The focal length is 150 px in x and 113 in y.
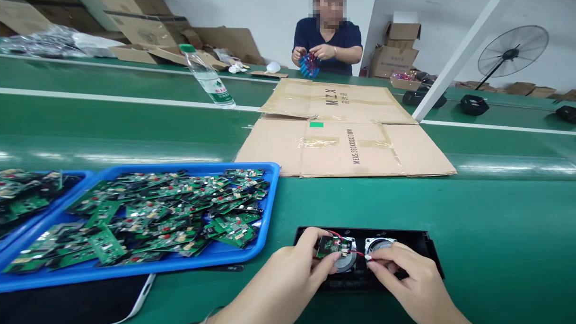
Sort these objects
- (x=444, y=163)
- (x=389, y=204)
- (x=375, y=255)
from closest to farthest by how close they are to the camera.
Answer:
(x=375, y=255), (x=389, y=204), (x=444, y=163)

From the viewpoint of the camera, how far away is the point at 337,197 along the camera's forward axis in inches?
13.21

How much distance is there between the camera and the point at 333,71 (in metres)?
1.183

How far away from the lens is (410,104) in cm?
62.4

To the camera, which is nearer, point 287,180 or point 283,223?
point 283,223

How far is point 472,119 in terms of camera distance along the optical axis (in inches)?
21.25

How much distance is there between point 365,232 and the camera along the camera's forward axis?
0.264 metres

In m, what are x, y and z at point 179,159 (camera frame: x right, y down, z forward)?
(-0.262, -0.006, 0.542)

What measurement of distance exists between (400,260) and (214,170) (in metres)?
0.441

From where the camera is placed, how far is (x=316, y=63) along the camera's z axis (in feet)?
3.028

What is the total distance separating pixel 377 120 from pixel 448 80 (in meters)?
0.287

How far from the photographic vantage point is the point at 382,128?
0.505 m

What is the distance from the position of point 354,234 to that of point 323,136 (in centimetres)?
38.7

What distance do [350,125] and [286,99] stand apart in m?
0.345

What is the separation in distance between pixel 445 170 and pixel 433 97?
0.386m

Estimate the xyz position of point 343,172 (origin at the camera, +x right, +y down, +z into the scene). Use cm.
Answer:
(14.4, 3.7, 38.2)

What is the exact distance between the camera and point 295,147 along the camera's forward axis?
490mm

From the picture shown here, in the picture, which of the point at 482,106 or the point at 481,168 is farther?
the point at 482,106

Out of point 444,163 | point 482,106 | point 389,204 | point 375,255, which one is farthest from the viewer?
point 482,106

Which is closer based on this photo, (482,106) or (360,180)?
(360,180)

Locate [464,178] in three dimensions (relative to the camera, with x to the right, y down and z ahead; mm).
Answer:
(521, 70, 298)

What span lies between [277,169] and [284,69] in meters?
1.260

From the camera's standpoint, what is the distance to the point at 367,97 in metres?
0.717
